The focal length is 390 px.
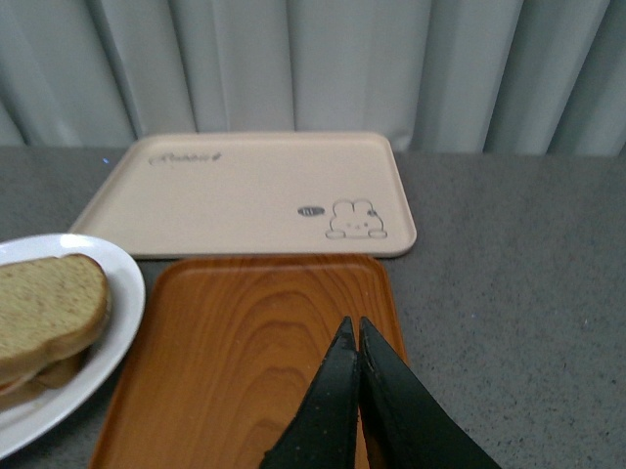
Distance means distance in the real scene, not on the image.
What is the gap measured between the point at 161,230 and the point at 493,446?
15.00 inches

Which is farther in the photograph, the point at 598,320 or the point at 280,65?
the point at 280,65

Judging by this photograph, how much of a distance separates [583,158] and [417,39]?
30.6 centimetres

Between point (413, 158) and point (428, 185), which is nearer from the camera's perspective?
point (428, 185)

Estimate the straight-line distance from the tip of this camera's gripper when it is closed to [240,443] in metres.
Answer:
0.211

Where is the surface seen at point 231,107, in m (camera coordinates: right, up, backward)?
(-0.118, 0.188, -0.557)

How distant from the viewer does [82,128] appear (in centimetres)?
58.5

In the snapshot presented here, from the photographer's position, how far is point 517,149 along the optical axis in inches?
23.73

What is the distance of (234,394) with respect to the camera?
0.292m

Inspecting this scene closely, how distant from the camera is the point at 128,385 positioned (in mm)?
295

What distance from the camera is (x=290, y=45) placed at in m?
0.507

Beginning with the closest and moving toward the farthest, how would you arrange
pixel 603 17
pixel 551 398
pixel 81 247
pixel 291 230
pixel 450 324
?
pixel 551 398 → pixel 450 324 → pixel 81 247 → pixel 291 230 → pixel 603 17

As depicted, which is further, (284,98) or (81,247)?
(284,98)

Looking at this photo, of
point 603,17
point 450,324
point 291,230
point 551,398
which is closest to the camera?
point 551,398

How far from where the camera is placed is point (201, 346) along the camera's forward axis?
0.325m

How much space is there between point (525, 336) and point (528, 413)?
2.81 inches

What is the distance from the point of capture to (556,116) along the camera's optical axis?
0.558 meters

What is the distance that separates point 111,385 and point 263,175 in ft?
1.044

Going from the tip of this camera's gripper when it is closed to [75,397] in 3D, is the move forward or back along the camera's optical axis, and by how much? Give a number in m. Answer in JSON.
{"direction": "forward", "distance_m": 0.156}

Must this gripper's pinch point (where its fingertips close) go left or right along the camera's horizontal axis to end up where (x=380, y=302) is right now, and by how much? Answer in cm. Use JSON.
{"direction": "right", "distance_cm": 5.3}

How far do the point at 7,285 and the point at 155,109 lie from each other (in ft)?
1.123

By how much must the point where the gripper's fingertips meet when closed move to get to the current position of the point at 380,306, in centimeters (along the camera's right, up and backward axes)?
(5.2, -3.9, -25.4)

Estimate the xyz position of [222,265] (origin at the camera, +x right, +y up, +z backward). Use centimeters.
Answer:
(-9.2, -2.7, -39.3)

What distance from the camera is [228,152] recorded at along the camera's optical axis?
58.0cm

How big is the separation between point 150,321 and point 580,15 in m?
0.601

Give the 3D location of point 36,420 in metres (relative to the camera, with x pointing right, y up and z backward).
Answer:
(-0.178, -0.117, -0.249)

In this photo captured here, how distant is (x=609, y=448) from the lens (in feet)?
0.866
